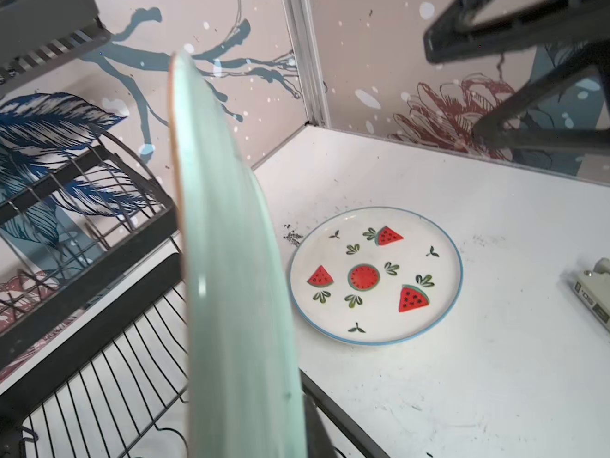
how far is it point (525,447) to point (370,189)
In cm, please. 36.5
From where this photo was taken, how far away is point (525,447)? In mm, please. 287
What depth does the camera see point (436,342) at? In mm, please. 360
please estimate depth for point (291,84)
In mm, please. 736
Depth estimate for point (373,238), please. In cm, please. 45.4
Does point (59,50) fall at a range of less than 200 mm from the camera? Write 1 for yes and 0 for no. 0
